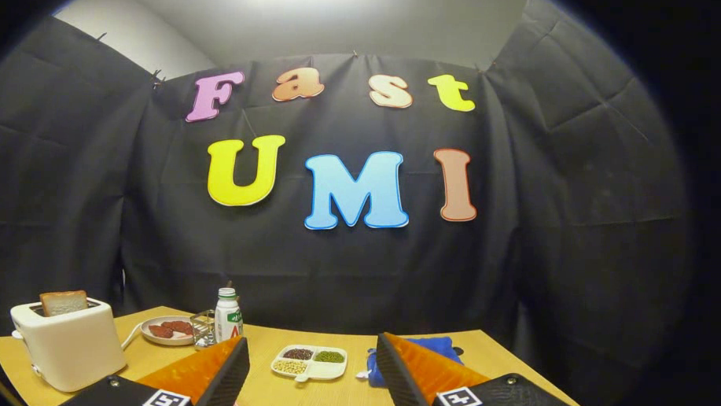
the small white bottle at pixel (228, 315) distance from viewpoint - 430 millimeters
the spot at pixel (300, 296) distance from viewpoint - 791 millimeters
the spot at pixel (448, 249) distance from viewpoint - 860 millimeters
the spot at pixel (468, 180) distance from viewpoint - 924 millimeters
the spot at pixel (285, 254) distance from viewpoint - 823 millimeters
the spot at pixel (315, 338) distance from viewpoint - 607 millimeters
